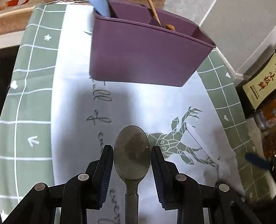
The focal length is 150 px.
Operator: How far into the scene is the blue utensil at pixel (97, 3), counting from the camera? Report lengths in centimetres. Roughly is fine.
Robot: roughly 13 cm
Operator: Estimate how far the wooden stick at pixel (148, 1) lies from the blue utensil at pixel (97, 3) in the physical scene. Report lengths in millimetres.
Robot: roughly 85 mm
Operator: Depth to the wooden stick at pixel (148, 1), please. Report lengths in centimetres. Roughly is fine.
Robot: roughly 17 cm
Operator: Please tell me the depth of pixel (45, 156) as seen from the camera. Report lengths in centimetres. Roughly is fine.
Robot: roughly 14 cm
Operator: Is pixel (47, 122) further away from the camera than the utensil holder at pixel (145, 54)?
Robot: nope
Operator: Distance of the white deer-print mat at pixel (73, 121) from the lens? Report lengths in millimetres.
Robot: roughly 176 mm
